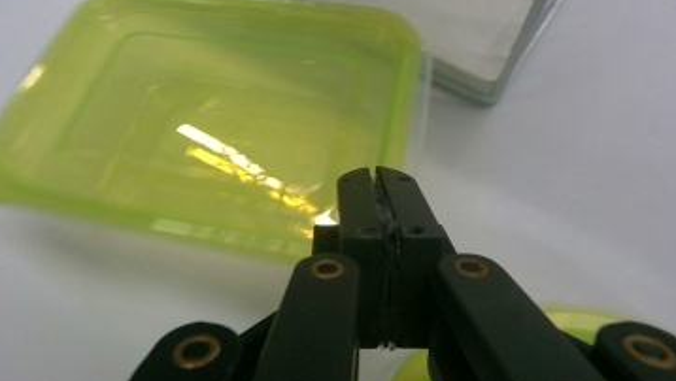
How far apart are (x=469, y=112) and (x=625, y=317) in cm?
11.0

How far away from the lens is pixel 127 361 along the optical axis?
0.164 m

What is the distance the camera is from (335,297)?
65 mm

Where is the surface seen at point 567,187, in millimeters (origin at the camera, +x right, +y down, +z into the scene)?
(104, -1, 186)

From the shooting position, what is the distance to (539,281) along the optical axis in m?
0.170

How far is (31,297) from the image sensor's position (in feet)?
0.581

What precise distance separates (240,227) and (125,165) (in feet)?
0.229

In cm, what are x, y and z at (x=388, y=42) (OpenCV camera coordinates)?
(2.6, -7.7, 21.1)

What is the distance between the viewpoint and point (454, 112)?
0.205 m

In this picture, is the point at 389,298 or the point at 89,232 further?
the point at 89,232

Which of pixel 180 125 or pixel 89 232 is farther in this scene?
pixel 180 125

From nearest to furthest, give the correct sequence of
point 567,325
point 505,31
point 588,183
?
point 567,325 < point 588,183 < point 505,31

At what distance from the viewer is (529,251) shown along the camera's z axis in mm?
175

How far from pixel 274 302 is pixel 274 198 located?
47mm

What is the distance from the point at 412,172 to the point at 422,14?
0.288 ft

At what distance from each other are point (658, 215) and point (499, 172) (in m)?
0.069

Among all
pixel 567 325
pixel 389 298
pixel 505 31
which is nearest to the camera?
pixel 389 298

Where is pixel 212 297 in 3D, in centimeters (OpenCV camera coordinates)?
(-5.3, 4.5, 17.3)

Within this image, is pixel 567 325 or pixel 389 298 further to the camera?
pixel 567 325

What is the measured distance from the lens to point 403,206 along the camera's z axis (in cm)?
9.0

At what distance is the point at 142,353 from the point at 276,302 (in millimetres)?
57

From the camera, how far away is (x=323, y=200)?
189 millimetres

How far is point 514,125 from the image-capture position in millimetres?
201
